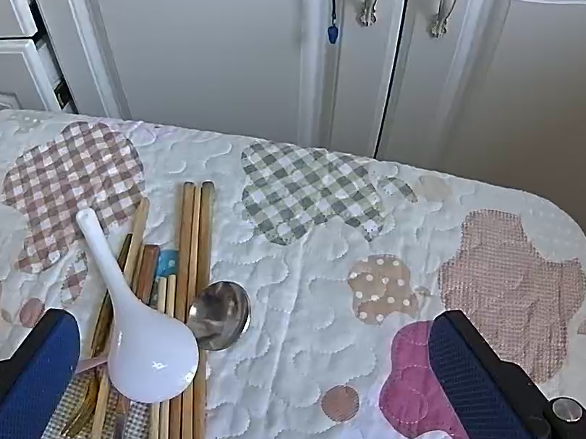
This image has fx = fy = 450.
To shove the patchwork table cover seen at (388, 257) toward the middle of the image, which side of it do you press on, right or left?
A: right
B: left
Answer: A: right
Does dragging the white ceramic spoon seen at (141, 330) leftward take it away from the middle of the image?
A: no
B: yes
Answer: B: yes
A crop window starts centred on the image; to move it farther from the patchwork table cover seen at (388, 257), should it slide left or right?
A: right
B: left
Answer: B: left
